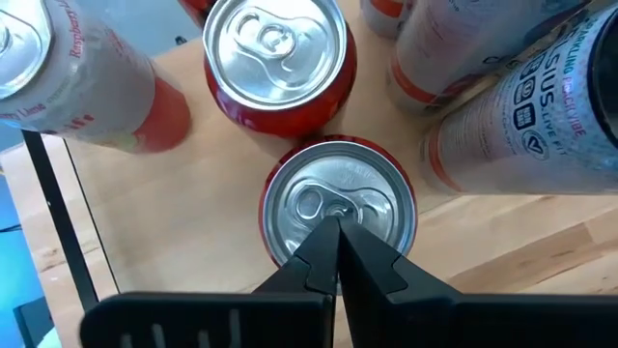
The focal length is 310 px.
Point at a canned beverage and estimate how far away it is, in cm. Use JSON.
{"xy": [87, 93], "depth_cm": 14.0}
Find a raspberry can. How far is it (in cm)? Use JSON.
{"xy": [462, 37], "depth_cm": 12.6}
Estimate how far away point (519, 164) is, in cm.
11.4
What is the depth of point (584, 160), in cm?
8.7
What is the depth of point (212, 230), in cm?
23.7
